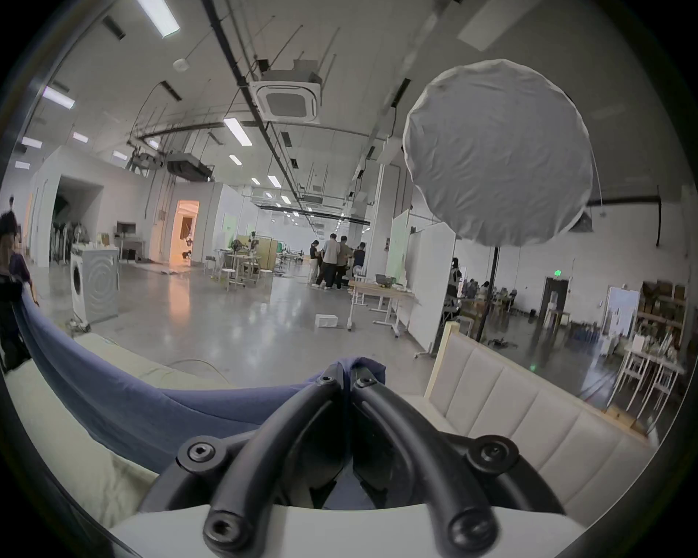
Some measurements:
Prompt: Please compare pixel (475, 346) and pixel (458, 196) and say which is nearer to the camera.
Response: Pixel (475, 346).

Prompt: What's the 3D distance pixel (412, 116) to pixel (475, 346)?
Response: 0.94 m.

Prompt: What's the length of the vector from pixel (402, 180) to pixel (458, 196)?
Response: 5.71 m.

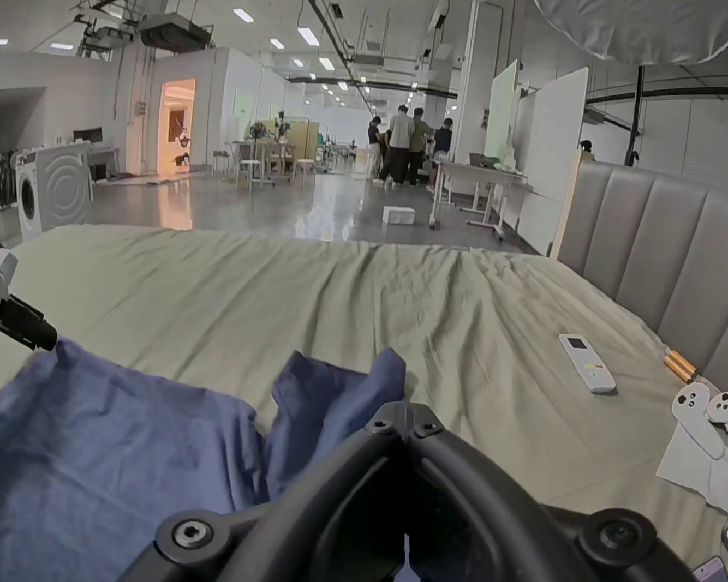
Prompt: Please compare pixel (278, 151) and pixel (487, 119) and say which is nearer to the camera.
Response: Pixel (487, 119).

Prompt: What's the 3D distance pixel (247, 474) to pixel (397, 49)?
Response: 8.43 m.

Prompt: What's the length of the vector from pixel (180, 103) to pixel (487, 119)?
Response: 6.81 m.

